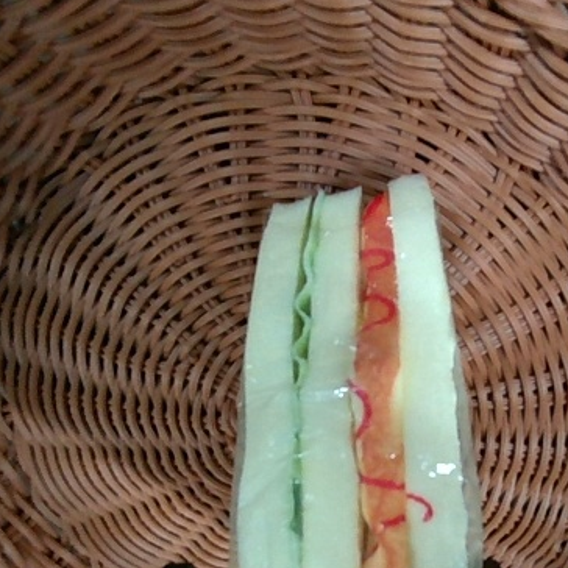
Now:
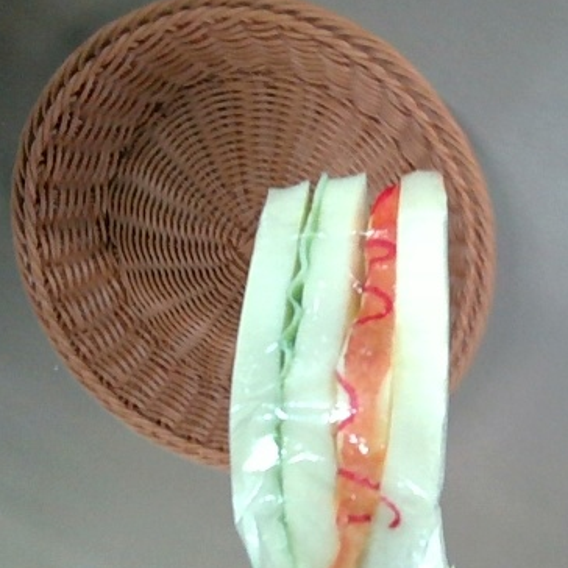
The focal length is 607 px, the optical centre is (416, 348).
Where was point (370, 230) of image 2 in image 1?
moved
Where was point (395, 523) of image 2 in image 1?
moved
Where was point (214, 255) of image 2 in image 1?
[198, 425]
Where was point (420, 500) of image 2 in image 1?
moved
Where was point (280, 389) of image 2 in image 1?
moved
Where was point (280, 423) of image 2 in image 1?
moved
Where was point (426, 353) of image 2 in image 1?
moved
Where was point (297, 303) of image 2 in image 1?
moved
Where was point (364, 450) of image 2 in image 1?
moved
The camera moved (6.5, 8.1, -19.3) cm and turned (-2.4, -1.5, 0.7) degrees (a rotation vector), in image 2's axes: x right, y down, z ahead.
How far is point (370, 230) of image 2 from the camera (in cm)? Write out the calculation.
Match in image 1: it moved, so can't triangulate
Depth ≈ 15.0 cm
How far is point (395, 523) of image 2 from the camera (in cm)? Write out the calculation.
Match in image 1: it moved, so can't triangulate
Depth ≈ 12.7 cm
